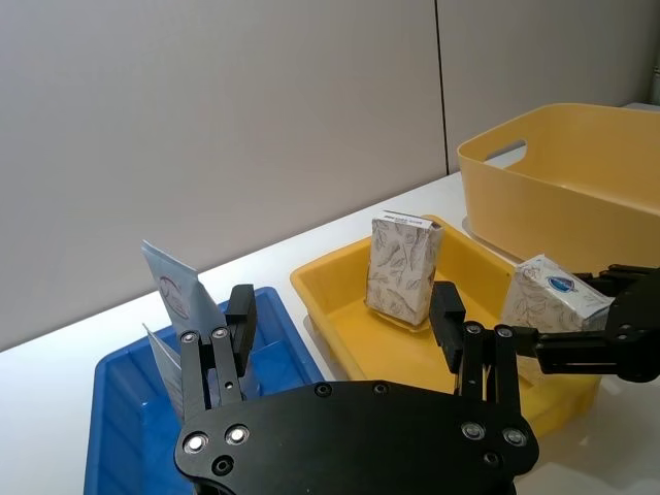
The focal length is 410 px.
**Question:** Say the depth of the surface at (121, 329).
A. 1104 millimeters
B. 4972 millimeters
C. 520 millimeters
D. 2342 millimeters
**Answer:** C.

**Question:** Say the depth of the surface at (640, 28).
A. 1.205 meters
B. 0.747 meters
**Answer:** B.

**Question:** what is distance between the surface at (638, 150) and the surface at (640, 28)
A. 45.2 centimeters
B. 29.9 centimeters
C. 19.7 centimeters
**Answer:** A.

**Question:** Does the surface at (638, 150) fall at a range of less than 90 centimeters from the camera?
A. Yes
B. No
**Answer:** A.

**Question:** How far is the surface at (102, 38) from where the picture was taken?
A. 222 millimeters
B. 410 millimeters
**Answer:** B.

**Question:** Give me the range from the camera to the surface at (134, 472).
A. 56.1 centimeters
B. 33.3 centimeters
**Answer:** B.

